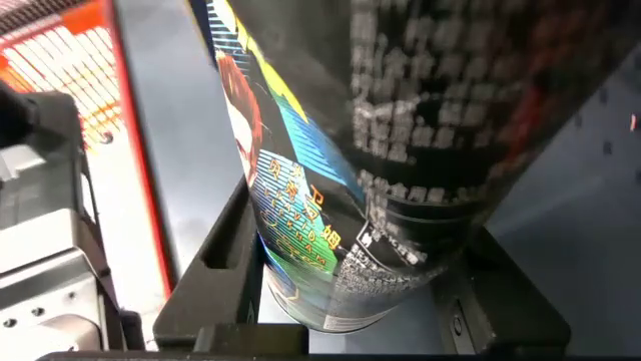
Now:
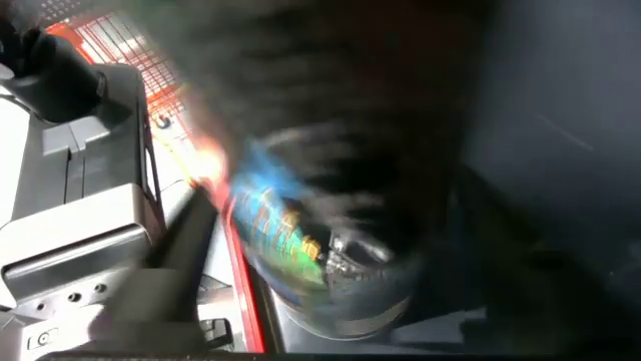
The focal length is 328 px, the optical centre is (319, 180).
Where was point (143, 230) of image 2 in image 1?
[81, 253]
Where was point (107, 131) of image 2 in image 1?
[40, 159]
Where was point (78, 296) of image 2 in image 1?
[14, 321]
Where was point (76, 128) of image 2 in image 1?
[7, 157]
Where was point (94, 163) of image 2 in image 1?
[28, 190]
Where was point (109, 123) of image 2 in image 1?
[43, 151]
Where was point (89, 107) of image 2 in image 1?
[20, 136]
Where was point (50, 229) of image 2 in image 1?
out of view
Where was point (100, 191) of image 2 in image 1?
[35, 216]
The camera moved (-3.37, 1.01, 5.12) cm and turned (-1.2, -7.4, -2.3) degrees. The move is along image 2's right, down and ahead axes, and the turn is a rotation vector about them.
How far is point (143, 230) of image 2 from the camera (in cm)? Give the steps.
Same point in image 1: (81, 253)
Lens distortion: small
With the camera's turn undone = (81, 253) rotated by (1.2, 7.4, 2.3) degrees = (139, 232)
Disparity in x = 139 - 143 = -4 px, too small to triangulate
Depth ~ 33.5 cm
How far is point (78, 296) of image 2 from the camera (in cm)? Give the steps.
Same point in image 1: (14, 321)
Lens distortion: small
With the camera's turn undone = (14, 321) rotated by (1.2, 7.4, 2.3) degrees = (82, 289)
Disparity in y = 289 - 296 = -7 px, too small to triangulate
Depth ~ 32.3 cm
